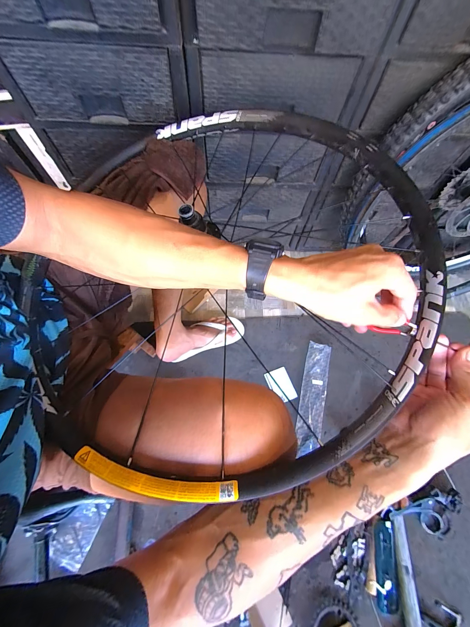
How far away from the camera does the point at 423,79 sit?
0.500 metres

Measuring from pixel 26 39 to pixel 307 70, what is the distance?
511 millimetres

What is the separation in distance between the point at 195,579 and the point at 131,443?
0.460 ft

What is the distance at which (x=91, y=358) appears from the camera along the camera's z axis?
43.8 centimetres

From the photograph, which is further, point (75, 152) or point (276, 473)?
point (75, 152)

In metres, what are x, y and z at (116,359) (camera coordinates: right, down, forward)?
(-0.287, 0.112, 0.598)

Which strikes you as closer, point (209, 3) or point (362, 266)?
point (362, 266)

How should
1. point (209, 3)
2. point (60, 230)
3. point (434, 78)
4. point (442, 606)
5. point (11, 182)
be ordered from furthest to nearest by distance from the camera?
1. point (442, 606)
2. point (434, 78)
3. point (209, 3)
4. point (60, 230)
5. point (11, 182)

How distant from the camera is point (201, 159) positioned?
1.529 ft

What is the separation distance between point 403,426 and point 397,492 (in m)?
0.060

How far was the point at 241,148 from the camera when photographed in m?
0.640

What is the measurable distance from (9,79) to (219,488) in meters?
0.804

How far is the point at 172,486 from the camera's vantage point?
25.6cm

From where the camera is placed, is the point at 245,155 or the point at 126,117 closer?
the point at 126,117

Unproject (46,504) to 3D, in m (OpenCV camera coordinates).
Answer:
(-0.443, 0.449, 0.583)

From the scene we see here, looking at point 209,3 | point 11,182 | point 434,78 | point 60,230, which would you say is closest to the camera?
point 11,182

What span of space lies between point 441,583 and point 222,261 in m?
0.938

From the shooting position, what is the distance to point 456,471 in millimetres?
740

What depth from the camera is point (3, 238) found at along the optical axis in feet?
0.700

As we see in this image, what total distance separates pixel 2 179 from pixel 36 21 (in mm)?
468

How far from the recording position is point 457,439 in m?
0.228

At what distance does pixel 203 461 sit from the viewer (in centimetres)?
27.1

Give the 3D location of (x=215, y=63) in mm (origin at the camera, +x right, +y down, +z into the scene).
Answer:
(-38, -479, 477)
